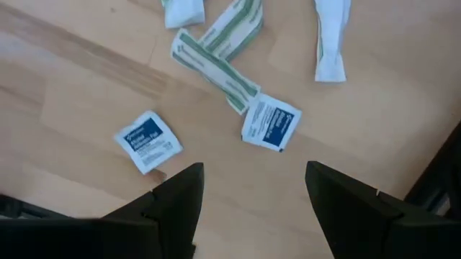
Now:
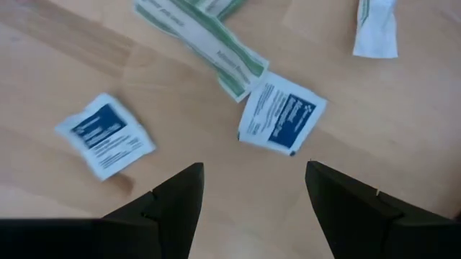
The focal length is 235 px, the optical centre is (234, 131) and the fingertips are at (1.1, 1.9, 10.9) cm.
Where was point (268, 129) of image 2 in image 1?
[262, 132]
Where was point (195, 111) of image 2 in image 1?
[211, 121]
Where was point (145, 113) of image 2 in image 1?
[176, 124]
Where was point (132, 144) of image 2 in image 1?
[166, 147]
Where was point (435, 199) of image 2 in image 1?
[392, 184]
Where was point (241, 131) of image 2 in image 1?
[243, 134]
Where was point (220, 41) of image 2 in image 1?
[227, 74]
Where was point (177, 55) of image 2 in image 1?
[198, 84]
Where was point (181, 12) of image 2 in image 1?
[202, 57]
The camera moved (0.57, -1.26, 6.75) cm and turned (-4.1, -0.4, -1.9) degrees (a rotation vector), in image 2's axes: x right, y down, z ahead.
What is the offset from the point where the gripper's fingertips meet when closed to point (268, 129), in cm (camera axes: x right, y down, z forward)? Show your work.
In image 1: (262, 132)
Lens distortion: small
Corrected for the turn = (262, 132) rotated by (4.1, 0.4, 1.9) degrees = (264, 116)
Shift in y = 116 - 129 = -13 px
Pixels from centre = 116 - 131 = -15 px
Depth = (focal length * move down - pixels from centre * move ahead) / shift = (235 * (-1.26) - (-15) * 6.75) / (-13) = (-296.1 - (-101.25)) / (-13) = -194.85 / (-13) = 15.0 cm
Right of the camera = (x - centre x) * depth / focal length = (268 - 234) * 15.0 / 235 = 2.2 cm
Down from the camera = (y - centre y) * depth / focal length = (129 - 131) * 15.0 / 235 = -0.1 cm
From the fingertips = (right, down, depth) - fingertips = (2.2, -0.1, 15.0) - (1.1, 1.9, 10.9) = (1.1, -2.0, 4.1) cm
Would closing now pinch that exact spot? no
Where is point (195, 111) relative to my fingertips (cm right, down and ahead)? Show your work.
In image 1: (211, 121)
Lens distortion: small
Corrected for the turn = (211, 121) rotated by (4.1, 0.4, 1.9) degrees = (213, 103)
Shift in x = 213 - 195 = 18 px
Pixels from centre = 213 - 234 = -21 px
Depth = (focal length * move right - pixels from centre * move ahead) / shift = (235 * 0.57 - (-21) * 6.75) / 18 = (133.95 - (-141.75)) / 18 = 275.7 / 18 = 15.3 cm
Right of the camera = (x - centre x) * depth / focal length = (195 - 234) * 15.3 / 235 = -2.5 cm
Down from the camera = (y - centre y) * depth / focal length = (111 - 131) * 15.3 / 235 = -1.3 cm
From the fingertips = (right, down, depth) - fingertips = (-2.5, -1.3, 15.3) - (1.1, 1.9, 10.9) = (-3.6, -3.2, 4.4) cm
Would closing now pinch that exact spot? no
